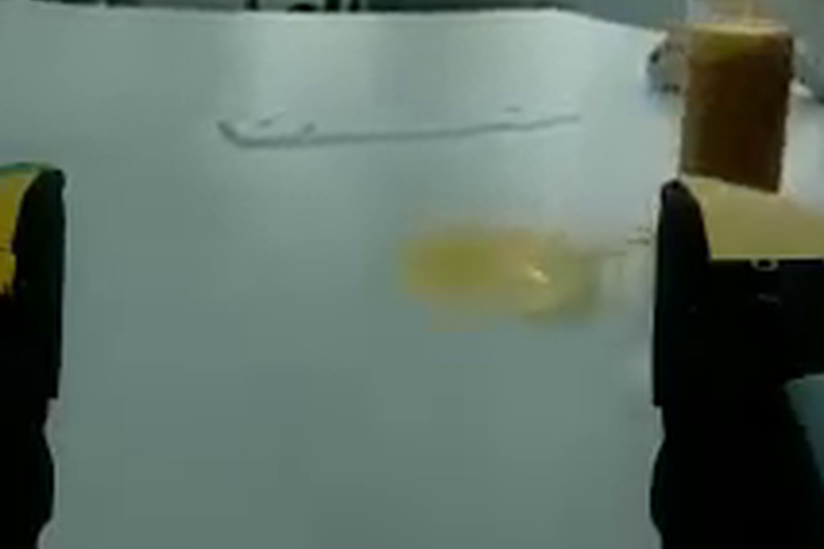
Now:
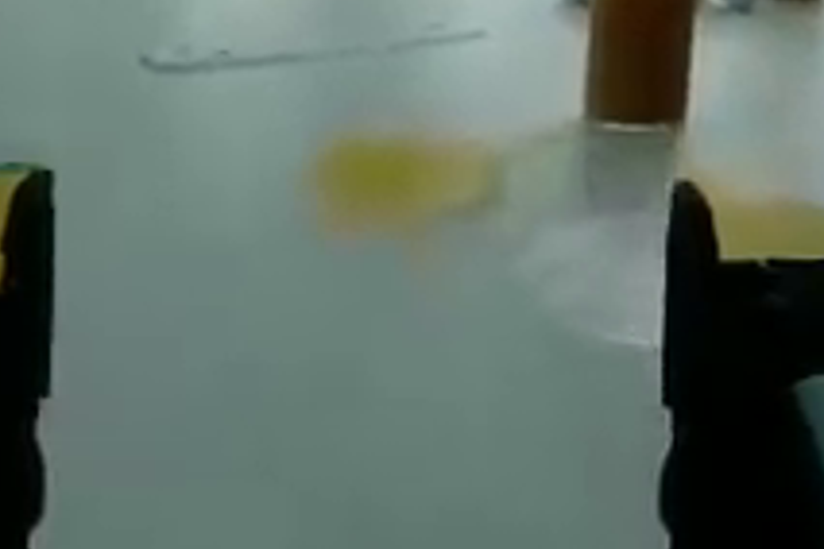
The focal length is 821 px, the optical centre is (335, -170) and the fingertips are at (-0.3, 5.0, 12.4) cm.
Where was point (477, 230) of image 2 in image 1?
[563, 323]
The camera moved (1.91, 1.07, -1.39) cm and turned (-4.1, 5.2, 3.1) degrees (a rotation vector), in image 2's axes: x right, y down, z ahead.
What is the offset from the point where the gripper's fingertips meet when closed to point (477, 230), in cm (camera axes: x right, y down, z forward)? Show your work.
In image 1: (563, 323)
Lens distortion: too large to triangulate
Estimated depth ≈ 32.6 cm
Right of the camera ≈ 6.2 cm
Down from the camera ≈ 17.6 cm
From the fingertips = (right, down, depth) - fingertips = (6.2, 17.6, 32.6) - (-0.3, 5.0, 12.4) = (6.5, 12.6, 20.2) cm
Between the fingers? no
